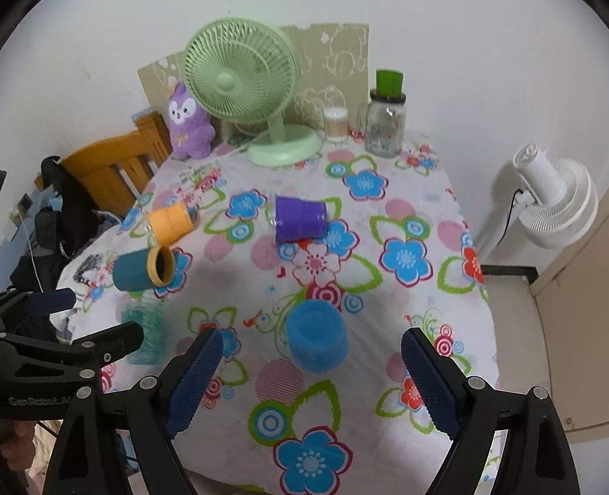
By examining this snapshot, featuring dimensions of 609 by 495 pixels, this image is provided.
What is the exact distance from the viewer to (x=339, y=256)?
14.18 inches

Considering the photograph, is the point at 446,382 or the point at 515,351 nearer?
the point at 446,382

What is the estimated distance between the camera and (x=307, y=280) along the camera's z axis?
340 millimetres

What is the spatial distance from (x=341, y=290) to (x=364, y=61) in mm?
507

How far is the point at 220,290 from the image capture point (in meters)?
0.347

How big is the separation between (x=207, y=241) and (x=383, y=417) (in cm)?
36.9

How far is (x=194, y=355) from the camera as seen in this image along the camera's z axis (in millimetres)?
91

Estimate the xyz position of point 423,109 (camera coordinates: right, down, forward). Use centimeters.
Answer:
(29.6, -35.5, 51.8)

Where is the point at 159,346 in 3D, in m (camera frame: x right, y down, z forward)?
(-0.198, 0.130, 0.281)

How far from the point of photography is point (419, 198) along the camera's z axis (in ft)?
1.371

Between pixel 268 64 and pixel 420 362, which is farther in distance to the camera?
pixel 268 64

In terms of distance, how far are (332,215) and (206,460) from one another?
40.4 centimetres

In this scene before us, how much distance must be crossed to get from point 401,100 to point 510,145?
43.7 centimetres

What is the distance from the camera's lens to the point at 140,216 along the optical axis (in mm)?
483

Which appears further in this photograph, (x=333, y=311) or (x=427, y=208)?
(x=427, y=208)

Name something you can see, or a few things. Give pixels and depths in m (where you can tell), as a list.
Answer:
- orange cup (169, 222): 0.380 m
- blue cup (316, 336): 0.215 m
- clear teal-patterned cup (152, 337)
- purple cup (298, 224): 0.342 m

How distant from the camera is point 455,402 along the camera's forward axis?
6.0cm

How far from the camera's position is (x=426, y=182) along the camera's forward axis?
443mm
